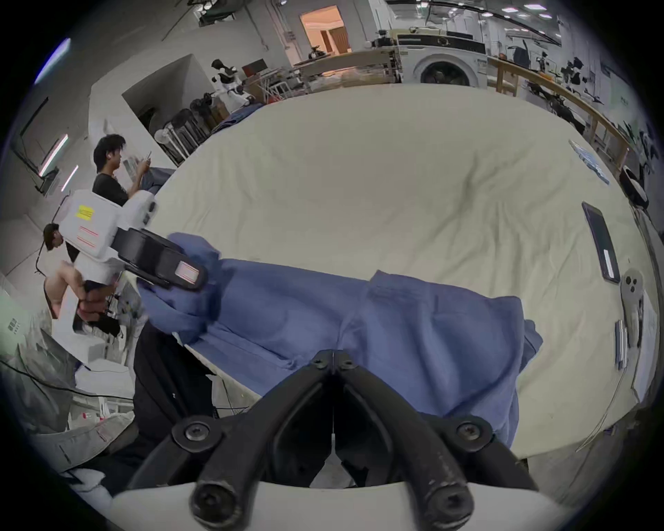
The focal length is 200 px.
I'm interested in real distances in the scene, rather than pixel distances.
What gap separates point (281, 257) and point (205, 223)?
0.864ft

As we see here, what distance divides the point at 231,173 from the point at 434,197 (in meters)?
0.522

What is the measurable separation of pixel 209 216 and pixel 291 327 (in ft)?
1.218

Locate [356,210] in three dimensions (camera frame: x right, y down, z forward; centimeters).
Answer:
(3.7, -8.4, 28.8)

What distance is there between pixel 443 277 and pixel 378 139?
335 mm

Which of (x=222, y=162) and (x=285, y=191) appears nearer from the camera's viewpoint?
(x=285, y=191)

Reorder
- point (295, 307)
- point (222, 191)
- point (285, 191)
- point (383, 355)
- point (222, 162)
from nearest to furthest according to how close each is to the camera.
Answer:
point (383, 355) → point (295, 307) → point (285, 191) → point (222, 191) → point (222, 162)

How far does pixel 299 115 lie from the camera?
586mm

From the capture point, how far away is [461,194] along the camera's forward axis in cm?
24.7

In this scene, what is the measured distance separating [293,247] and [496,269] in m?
0.281

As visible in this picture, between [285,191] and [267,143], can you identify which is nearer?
[285,191]

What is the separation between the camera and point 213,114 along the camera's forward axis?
10.033 ft

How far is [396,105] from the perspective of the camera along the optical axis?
45.3cm

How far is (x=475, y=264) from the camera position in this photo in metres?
0.198

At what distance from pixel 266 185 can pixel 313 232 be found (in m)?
0.198

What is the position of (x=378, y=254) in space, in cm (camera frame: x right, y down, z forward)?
(5.9, -1.4, 24.4)

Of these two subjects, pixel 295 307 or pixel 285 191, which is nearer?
pixel 295 307

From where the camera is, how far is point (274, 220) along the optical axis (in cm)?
32.8

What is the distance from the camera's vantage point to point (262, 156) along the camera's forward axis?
47.1 centimetres

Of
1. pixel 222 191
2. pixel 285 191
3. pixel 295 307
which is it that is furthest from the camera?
pixel 222 191

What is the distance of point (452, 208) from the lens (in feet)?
0.794

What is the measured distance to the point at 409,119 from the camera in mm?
389

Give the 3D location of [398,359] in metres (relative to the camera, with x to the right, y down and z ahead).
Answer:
(0.061, 0.085, 0.161)
